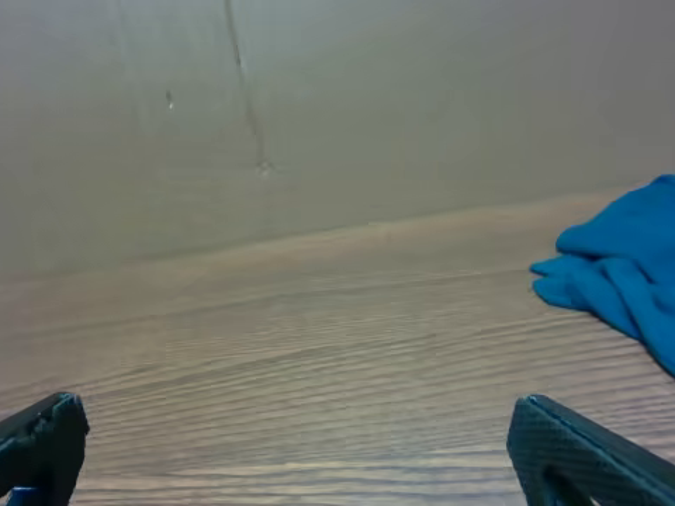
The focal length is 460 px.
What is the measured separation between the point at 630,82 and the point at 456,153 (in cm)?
21.2

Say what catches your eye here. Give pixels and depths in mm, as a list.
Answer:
- back wall (272,114): 575 mm

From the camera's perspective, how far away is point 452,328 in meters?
0.406

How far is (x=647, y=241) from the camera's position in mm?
433

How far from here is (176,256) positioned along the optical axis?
64.8 cm

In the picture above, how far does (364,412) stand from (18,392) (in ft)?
1.111

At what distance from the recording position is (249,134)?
58.4 centimetres

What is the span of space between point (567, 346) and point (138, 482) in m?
0.332

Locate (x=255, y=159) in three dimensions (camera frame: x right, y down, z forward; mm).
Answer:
(-110, -124, 598)

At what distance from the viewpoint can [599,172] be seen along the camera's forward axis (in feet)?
2.015

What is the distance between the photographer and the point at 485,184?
61.8 centimetres

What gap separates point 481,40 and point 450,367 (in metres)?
0.392

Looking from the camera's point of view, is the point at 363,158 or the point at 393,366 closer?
the point at 393,366

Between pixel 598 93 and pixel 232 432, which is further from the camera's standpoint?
pixel 598 93

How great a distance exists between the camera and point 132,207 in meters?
0.622

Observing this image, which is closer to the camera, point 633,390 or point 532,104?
point 633,390

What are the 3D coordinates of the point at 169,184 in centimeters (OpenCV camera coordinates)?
(-23.2, -9.4, 61.0)

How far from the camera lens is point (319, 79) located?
55.9 centimetres
